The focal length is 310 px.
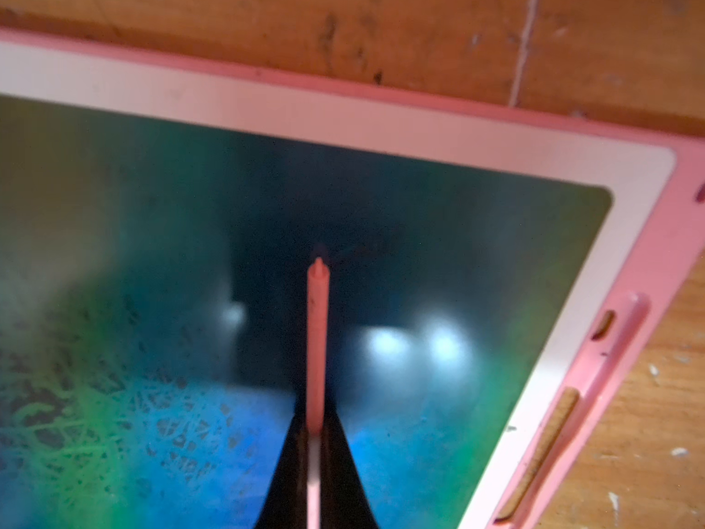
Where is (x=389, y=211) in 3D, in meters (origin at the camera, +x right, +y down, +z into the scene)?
(0.008, -0.011, 0.072)

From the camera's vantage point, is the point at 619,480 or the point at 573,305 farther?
the point at 619,480

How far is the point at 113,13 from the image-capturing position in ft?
0.177

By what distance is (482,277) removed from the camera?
80 mm

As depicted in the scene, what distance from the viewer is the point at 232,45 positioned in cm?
5.8

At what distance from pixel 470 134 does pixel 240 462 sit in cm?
11.1

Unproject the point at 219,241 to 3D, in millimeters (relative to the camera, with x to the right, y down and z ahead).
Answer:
(-32, -5, 71)

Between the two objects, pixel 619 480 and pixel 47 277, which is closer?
pixel 47 277

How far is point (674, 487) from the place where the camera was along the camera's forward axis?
4.65 inches

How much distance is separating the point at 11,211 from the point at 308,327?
7.5 centimetres

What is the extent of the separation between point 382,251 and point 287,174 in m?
0.028

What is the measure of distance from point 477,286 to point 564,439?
2.48 inches

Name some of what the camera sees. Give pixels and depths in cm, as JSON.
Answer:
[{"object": "pink stylus", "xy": [318, 342], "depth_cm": 8.2}, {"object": "pink-framed writing tablet", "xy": [75, 272], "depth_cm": 7.0}]

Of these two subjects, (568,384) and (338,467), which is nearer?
(338,467)

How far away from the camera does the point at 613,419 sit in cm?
10.5

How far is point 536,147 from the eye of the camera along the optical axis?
0.230ft

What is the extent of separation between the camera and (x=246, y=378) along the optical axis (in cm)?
8.6

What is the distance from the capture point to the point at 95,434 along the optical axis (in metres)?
0.090
